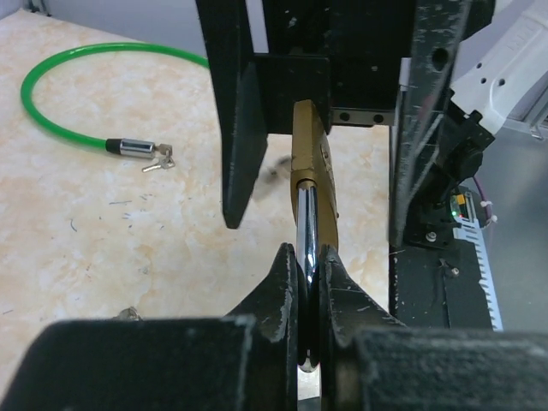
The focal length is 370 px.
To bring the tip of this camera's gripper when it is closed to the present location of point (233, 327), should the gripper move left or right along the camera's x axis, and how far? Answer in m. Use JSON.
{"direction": "left", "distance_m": 0.019}

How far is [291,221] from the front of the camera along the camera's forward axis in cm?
47.0

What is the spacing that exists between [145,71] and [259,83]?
51.5 centimetres

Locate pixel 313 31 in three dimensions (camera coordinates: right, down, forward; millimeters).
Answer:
(21, -91, 191)

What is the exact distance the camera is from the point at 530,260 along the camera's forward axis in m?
0.47

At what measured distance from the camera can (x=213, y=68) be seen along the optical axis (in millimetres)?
174

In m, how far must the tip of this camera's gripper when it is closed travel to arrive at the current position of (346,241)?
0.32

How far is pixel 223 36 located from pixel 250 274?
0.29 meters

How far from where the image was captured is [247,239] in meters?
0.44

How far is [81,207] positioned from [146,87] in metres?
0.26

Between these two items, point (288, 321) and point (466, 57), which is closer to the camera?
point (288, 321)

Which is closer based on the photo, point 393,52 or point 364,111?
point 393,52

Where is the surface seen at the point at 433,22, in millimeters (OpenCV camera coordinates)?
(64, -73, 141)

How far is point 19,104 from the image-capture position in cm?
54.7

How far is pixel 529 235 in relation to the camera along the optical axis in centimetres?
50.1

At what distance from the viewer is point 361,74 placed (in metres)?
0.19

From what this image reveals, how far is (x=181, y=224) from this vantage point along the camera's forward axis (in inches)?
17.52

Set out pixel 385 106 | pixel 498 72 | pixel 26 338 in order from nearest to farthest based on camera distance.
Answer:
1. pixel 385 106
2. pixel 26 338
3. pixel 498 72

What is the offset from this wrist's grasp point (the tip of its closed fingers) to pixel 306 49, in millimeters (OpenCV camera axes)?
(3, -103, 47)

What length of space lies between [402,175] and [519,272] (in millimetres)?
415

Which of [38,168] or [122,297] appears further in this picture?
[38,168]

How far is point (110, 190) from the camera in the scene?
1.527 feet

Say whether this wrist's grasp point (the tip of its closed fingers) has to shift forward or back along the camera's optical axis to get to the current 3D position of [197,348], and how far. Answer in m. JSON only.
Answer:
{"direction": "back", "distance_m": 0.115}

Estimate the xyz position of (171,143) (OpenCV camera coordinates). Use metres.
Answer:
(-0.142, -0.087, 0.535)

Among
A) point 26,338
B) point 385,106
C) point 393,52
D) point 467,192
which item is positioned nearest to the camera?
point 393,52

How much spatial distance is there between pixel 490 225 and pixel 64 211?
55.0cm

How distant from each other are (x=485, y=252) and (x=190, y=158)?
0.42 metres
